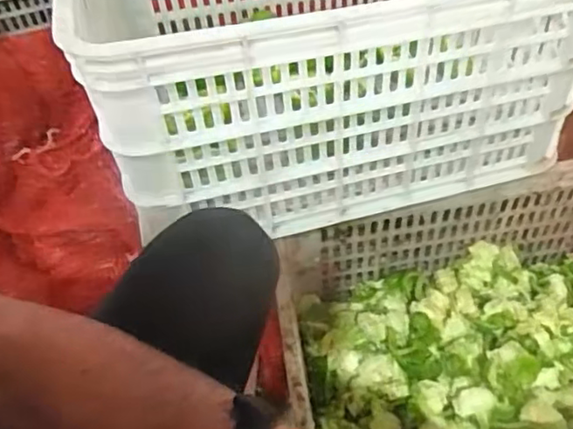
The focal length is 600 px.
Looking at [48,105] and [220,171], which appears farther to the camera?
[48,105]

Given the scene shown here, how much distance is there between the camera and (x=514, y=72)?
0.586 m

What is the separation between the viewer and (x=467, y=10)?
1.676 feet

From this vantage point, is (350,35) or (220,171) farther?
(220,171)

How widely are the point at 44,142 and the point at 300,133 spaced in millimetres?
529

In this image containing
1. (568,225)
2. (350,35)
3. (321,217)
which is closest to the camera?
(350,35)

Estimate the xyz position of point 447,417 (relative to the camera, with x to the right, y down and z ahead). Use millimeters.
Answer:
(185, 227, 679)

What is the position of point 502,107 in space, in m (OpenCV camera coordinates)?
(0.234, -0.116, 0.618)

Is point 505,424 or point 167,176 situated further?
point 505,424

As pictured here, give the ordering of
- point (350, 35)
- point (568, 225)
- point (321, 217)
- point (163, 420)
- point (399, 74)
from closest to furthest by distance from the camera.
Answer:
point (163, 420), point (350, 35), point (399, 74), point (321, 217), point (568, 225)

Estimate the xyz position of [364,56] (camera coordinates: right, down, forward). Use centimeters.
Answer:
(7.3, -14.5, 53.4)

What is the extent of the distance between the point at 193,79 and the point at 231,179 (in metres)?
0.130

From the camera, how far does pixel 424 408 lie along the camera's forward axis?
2.232ft

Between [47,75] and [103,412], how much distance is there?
0.884 metres

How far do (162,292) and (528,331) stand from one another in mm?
477

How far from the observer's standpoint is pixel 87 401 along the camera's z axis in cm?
37.2

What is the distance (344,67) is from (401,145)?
133 millimetres

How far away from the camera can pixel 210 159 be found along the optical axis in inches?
23.22

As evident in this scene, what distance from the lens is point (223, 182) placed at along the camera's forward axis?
61.6cm

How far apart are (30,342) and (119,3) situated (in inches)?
22.19

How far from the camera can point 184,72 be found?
506 millimetres

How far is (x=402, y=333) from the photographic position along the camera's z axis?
76.4cm

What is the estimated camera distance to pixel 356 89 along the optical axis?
0.567 metres
